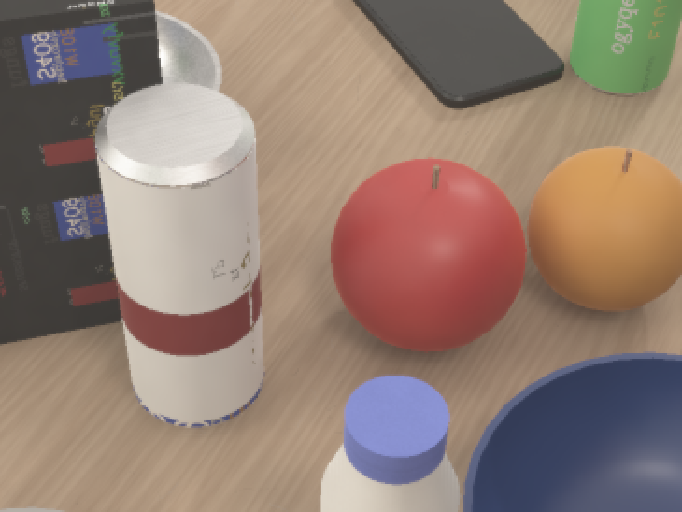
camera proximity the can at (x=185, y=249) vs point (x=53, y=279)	the can at (x=185, y=249)
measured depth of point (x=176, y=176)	41.6 centimeters
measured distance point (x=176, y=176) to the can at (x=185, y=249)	3.1 centimeters
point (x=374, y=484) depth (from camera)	36.4 centimeters
